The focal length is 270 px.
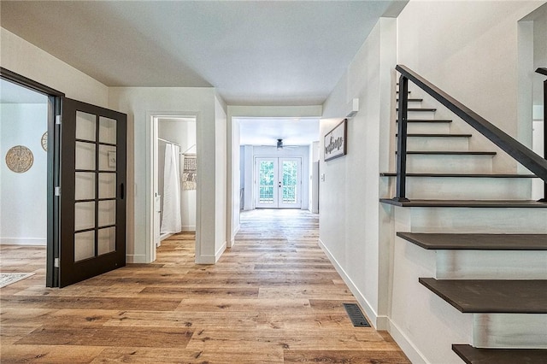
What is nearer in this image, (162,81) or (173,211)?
(162,81)

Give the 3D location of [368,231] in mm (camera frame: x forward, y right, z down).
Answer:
(2277, 811, 426)

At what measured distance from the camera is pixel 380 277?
6.83 ft

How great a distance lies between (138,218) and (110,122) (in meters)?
1.33

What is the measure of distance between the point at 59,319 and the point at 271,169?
918 cm

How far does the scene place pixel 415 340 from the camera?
167 centimetres

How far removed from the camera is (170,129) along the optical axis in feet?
19.6

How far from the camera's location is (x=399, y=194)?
1.80 meters

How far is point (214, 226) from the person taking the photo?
371 centimetres

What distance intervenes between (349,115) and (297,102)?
5.64 ft

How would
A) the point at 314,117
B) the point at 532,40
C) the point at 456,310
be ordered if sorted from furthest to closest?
1. the point at 314,117
2. the point at 532,40
3. the point at 456,310

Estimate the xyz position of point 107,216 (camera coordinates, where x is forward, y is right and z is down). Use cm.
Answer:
(346, -215, 45)

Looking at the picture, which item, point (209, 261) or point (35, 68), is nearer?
point (35, 68)

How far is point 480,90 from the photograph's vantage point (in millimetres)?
2676

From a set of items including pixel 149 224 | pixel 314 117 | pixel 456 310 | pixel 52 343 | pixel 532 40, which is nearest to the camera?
pixel 456 310

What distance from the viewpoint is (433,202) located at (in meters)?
1.75

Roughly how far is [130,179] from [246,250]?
6.75ft

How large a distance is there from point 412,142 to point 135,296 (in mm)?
3131

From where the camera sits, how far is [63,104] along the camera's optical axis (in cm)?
286

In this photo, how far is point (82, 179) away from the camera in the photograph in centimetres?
317

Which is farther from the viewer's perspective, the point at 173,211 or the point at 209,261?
the point at 173,211

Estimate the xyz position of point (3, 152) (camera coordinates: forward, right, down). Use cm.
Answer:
(470, -473, -52)

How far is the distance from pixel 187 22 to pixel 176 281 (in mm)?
2607
